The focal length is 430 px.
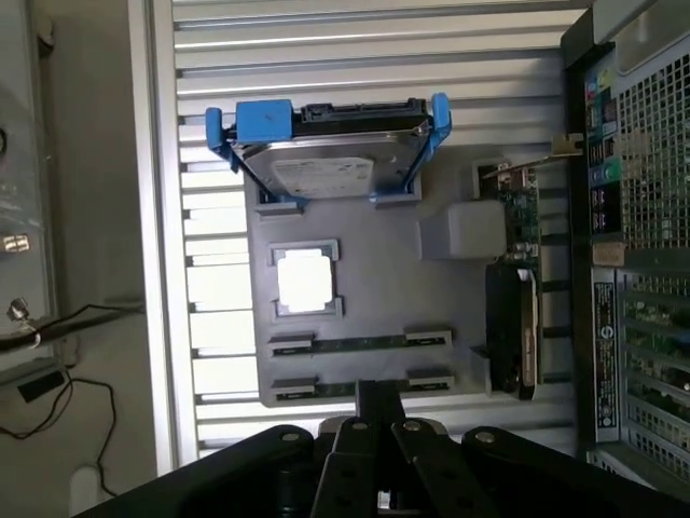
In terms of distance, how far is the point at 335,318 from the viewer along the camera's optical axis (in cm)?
34.4

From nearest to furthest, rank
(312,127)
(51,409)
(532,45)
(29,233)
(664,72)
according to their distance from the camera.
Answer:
(312,127) < (664,72) < (532,45) < (29,233) < (51,409)

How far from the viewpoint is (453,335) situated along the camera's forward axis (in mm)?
350

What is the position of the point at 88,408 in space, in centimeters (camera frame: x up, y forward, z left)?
(-43.0, 125.0, 76.0)

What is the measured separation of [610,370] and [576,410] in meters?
0.047

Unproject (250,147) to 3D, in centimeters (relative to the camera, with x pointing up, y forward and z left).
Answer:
(5.8, 21.1, 4.7)

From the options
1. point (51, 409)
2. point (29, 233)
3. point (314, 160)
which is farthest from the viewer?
point (51, 409)

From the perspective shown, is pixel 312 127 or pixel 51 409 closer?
pixel 312 127

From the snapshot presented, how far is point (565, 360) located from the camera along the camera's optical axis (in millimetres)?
360

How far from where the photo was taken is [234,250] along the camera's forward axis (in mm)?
363

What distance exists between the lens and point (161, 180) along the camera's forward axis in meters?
0.369

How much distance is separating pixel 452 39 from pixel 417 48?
0.030 meters

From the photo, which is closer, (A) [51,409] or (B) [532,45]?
(B) [532,45]

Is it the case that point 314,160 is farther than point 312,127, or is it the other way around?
point 314,160

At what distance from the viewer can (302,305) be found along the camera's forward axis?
0.340m

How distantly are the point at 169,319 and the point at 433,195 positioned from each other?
25.0 cm

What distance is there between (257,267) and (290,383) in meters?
0.099

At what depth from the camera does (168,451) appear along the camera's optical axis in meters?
0.363

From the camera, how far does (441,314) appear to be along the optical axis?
13.81 inches

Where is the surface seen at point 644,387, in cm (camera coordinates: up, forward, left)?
(-9.2, 31.2, -22.3)

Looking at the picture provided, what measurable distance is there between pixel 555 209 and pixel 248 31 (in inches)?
11.96

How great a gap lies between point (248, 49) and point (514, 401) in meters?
0.380

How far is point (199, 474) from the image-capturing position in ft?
0.278
